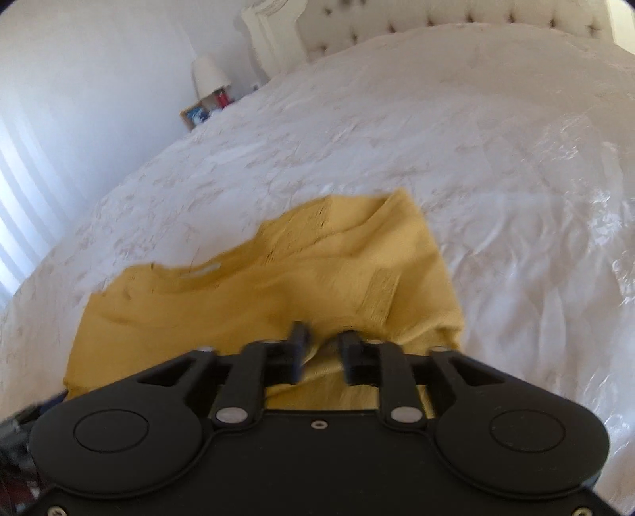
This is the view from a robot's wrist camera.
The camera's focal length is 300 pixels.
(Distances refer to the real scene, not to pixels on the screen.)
distance pixel [312, 401] to pixel [217, 51] = 1829 millimeters
pixel [571, 327] to pixel [261, 177] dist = 408 millimeters
pixel [261, 177] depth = 414 millimeters
measured depth of pixel [395, 15] = 781 millimeters
camera depth of pixel [571, 327] = 125 millimeters
pixel [312, 401] vs pixel [88, 180] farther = pixel [88, 180]
